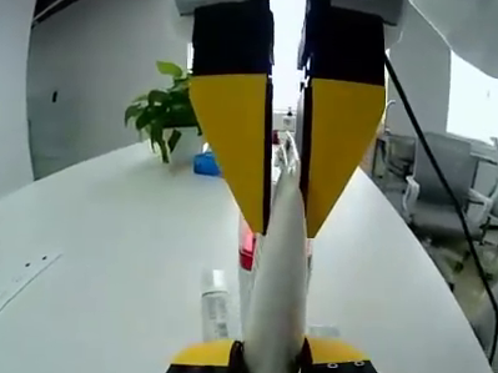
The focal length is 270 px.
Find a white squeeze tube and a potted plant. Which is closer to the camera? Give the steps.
White squeeze tube: at (273, 323), depth: about 8.2 cm
Potted plant: at (162, 115), depth: about 73.9 cm
Comparison: 8.2 < 73.9
Closer to the camera: white squeeze tube
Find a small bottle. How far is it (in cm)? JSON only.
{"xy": [212, 280], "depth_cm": 28.3}
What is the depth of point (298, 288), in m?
0.078
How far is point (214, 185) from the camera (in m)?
0.645
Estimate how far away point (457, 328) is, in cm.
22.3
